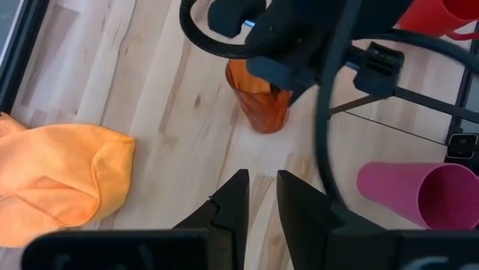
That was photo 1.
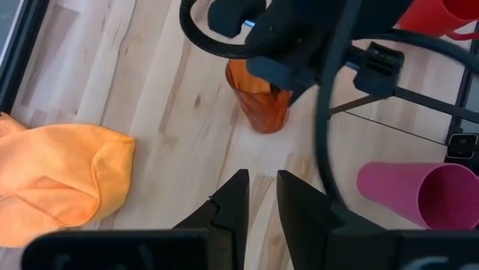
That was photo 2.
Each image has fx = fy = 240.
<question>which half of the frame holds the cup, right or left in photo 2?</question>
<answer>right</answer>
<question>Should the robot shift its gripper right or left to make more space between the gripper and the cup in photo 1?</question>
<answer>left</answer>
